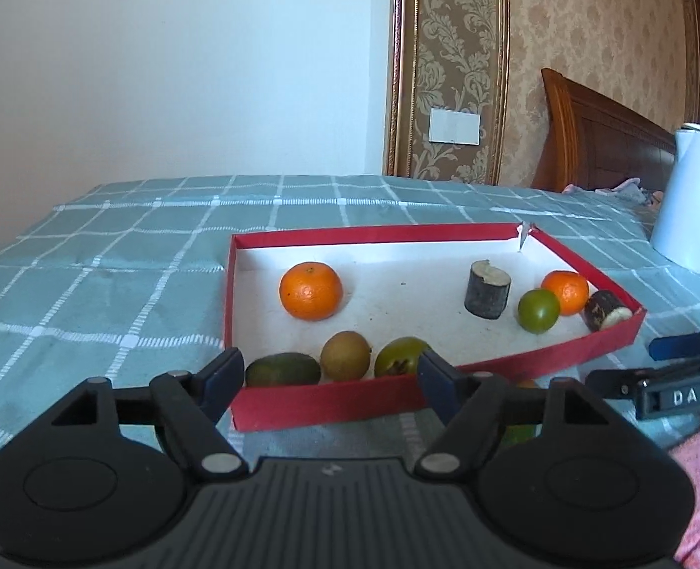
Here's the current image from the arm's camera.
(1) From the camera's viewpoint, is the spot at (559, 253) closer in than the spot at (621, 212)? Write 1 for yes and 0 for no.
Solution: 1
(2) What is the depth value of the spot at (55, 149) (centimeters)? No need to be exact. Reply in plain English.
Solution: Close to 63 cm.
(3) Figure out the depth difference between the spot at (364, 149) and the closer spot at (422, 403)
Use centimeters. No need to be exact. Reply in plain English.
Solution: 74 cm behind.
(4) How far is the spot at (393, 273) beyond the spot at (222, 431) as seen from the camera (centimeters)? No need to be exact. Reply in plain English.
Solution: The spot at (393, 273) is farther by 16 cm.
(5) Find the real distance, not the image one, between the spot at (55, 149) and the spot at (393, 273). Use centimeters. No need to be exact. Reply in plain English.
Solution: Approximately 84 cm.
